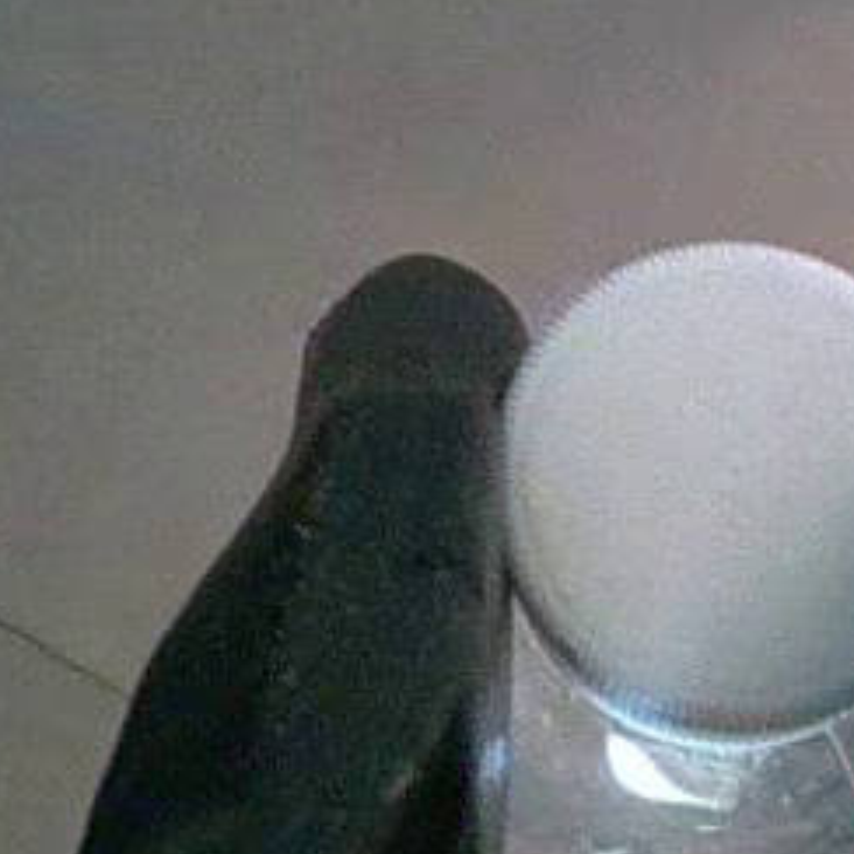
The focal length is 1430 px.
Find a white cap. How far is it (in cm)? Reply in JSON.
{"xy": [733, 428], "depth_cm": 8.1}
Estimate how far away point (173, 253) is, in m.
0.675
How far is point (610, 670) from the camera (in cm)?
7.8
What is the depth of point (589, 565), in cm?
8.0
